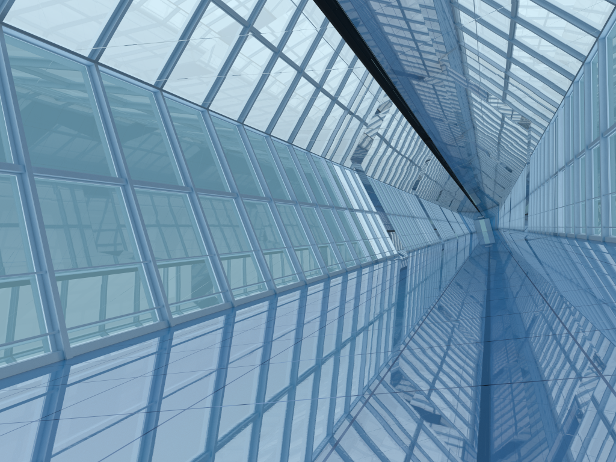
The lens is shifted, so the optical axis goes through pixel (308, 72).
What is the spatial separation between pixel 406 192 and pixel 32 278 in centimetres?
3202

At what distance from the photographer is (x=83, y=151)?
45.1m

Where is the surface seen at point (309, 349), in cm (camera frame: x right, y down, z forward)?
(1, 208, 382)

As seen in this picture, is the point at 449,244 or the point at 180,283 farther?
the point at 180,283

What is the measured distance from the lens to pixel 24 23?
7.39 metres

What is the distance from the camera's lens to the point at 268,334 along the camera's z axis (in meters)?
4.95

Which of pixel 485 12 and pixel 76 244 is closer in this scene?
pixel 485 12

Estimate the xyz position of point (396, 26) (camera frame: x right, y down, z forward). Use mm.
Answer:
(1320, -691, 7626)

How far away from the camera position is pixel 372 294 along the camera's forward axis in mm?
7377

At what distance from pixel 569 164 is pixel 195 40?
45.6ft

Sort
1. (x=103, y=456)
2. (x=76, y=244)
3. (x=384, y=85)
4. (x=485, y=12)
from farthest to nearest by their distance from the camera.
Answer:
1. (x=76, y=244)
2. (x=384, y=85)
3. (x=485, y=12)
4. (x=103, y=456)

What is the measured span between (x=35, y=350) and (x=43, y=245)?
44486 mm

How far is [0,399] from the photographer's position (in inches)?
149

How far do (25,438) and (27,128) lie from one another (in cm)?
5165

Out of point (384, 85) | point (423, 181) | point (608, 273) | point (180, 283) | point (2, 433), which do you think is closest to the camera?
point (2, 433)

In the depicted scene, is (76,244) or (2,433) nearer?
(2,433)

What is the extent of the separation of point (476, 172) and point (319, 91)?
899 inches

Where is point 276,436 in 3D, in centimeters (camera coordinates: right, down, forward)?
(-13, 147, 205)

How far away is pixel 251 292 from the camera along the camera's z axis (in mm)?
31255

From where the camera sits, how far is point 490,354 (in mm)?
2833

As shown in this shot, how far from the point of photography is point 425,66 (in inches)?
383

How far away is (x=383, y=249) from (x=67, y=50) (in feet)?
51.8

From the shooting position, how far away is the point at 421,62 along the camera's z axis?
949 cm
